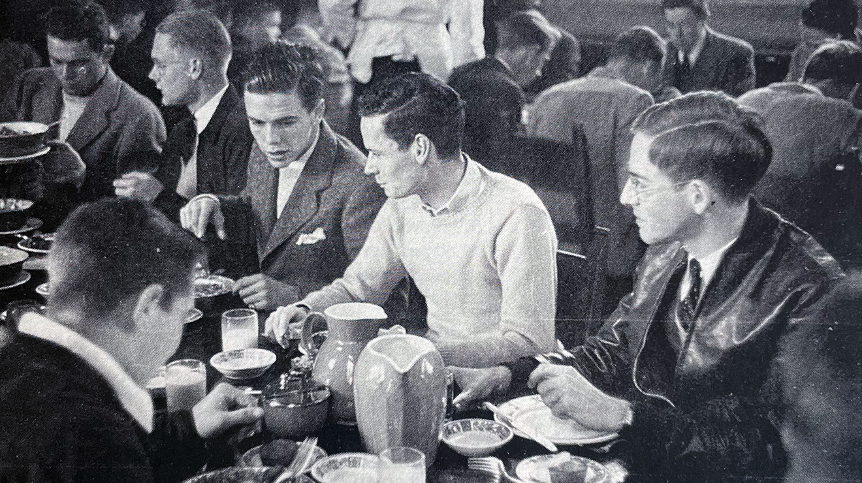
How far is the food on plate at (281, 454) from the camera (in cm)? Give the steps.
Edge pixels: (259, 452), (296, 452)
True size ≈ 6.3 cm
Size in the image = 296 - 259 = 37 px
Focal length ≈ 740 px
Depth = focal length · true size / size in the image = 740 · 6.3 / 37 = 126.0 cm
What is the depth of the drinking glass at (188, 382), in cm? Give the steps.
Edge pixels: (185, 358), (185, 409)
True size ≈ 9.4 cm
Size in the image = 409 - 358 = 51 px
Depth = focal length · true size / size in the image = 740 · 9.4 / 51 = 136.4 cm
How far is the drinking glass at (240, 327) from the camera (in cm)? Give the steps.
Edge pixels: (240, 308), (240, 349)
True size ≈ 8.6 cm
Size in the image = 349 - 308 = 41 px
Depth = focal length · true size / size in the image = 740 · 8.6 / 41 = 155.2 cm
